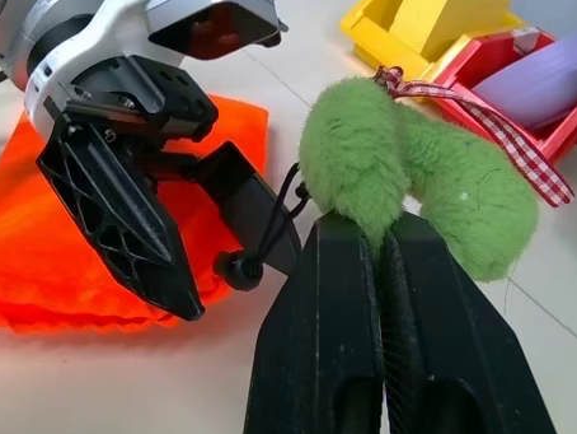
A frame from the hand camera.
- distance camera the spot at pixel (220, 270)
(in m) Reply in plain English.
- It's roughly 0.20 meters from the lens.
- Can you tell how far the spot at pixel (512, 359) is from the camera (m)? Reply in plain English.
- 0.06 meters from the camera.
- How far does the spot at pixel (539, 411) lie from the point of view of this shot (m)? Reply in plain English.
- I'd say 0.06 meters.
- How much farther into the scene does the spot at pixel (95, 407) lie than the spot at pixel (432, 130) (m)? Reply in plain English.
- It's 0.09 meters deeper.
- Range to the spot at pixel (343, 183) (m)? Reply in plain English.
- Maybe 0.10 meters.
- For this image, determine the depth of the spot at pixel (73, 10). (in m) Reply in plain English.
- Roughly 0.21 meters.
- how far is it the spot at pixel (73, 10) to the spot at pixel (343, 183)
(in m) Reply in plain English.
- I'd say 0.18 meters.
